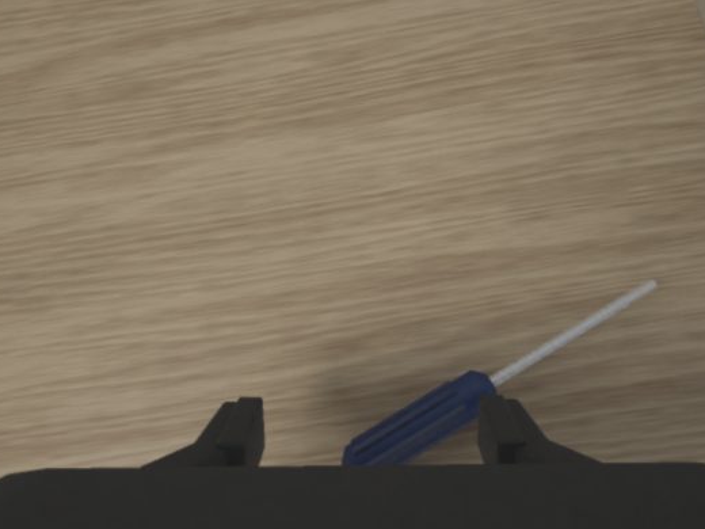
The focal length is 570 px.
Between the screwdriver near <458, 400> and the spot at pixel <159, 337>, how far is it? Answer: 9.6 cm
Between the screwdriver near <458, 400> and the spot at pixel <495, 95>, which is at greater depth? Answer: the spot at pixel <495, 95>
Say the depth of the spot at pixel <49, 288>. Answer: 19.1 cm
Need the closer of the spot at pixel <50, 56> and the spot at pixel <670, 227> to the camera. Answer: the spot at pixel <670, 227>
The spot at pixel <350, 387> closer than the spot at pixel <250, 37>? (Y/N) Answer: Y
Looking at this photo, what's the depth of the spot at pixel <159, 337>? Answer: 18.3 cm
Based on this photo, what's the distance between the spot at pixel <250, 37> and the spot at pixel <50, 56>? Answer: 7.5 cm
